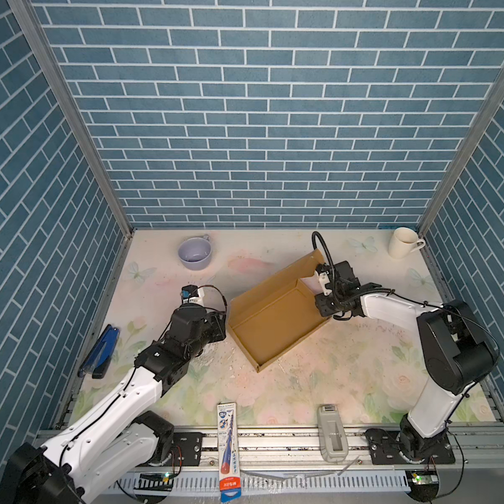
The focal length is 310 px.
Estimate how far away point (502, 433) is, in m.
0.796
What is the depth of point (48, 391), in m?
0.809
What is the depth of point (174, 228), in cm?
127.9
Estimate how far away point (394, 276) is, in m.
1.107
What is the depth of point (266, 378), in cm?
86.7
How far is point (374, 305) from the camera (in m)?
0.664
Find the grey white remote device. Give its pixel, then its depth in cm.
(334, 448), 72.5 cm
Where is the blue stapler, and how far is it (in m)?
(96, 363), 0.873 m
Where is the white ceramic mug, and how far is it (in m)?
(405, 241), 1.084 m
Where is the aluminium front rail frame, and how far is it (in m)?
(490, 468), 0.758 m
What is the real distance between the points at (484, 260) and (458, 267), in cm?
13.6
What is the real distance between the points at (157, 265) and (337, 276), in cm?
67.0
